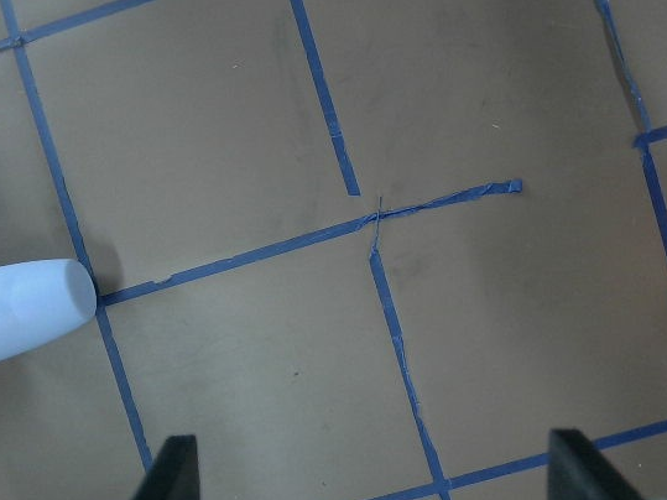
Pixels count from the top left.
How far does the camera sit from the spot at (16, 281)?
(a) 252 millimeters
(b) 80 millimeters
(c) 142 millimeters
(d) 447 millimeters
d
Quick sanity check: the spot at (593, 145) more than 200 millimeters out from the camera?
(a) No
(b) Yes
b
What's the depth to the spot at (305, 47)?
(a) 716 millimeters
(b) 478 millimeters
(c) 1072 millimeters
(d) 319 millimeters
b
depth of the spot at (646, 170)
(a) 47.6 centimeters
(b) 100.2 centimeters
a
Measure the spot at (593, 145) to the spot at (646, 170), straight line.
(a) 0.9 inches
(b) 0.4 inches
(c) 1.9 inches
c
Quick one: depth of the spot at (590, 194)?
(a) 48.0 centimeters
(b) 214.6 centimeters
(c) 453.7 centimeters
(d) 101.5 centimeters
a
